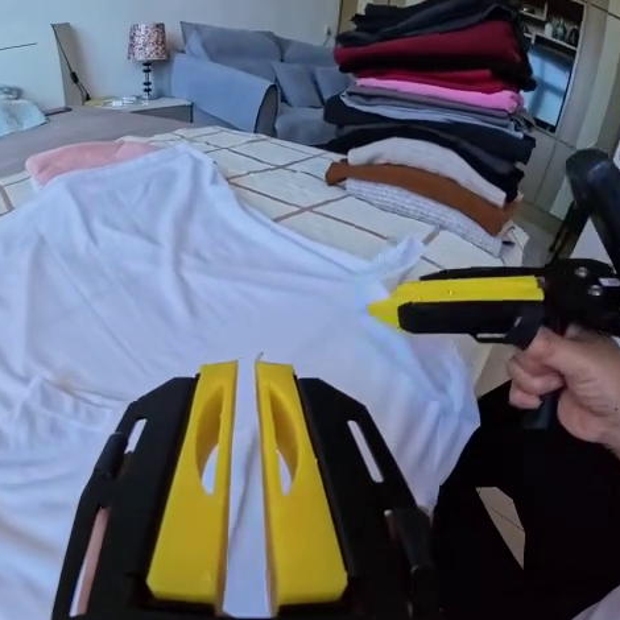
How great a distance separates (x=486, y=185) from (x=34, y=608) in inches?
35.61

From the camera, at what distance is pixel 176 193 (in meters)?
0.660

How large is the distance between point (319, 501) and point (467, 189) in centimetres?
79.9

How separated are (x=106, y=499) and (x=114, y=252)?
19.97 inches

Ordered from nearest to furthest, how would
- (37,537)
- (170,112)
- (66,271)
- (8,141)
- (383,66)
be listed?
(37,537) < (66,271) < (383,66) < (8,141) < (170,112)

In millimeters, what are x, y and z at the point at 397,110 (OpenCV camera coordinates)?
(192, -411, 717)

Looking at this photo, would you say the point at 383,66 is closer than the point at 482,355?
No

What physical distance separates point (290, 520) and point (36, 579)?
0.238 meters

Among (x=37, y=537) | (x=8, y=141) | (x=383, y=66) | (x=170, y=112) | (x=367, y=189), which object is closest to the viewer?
(x=37, y=537)

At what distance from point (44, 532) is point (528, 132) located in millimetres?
948

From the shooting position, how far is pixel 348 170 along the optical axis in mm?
864

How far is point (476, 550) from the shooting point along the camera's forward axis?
1.247 feet

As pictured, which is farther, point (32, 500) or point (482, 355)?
point (482, 355)

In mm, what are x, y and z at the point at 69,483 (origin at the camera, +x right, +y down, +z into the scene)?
(-181, 129, 220)

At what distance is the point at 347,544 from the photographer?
0.064m

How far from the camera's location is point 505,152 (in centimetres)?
66.7

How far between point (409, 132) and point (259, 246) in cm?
44.2

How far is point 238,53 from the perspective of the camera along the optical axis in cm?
268.6

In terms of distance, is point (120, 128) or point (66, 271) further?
point (120, 128)

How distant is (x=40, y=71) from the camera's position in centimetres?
171.3

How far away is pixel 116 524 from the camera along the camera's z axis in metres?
0.059

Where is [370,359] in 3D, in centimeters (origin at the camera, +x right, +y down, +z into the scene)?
(6.9, 5.5, 42.1)

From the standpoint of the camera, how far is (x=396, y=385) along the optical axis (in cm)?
40.6
